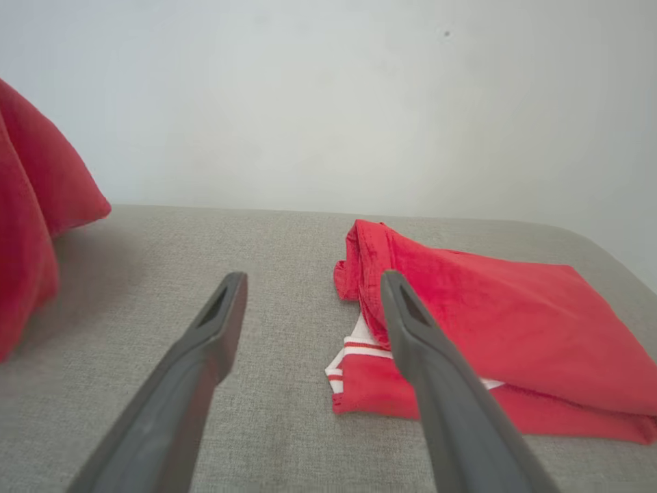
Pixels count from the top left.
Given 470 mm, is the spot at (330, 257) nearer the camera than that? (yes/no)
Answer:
yes
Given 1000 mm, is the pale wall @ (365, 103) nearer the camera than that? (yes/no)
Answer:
yes
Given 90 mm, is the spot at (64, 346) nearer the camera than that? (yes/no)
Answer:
no
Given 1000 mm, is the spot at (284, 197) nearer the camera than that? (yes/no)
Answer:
yes
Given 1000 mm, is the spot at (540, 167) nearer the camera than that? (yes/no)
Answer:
yes
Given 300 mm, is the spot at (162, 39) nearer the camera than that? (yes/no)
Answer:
no
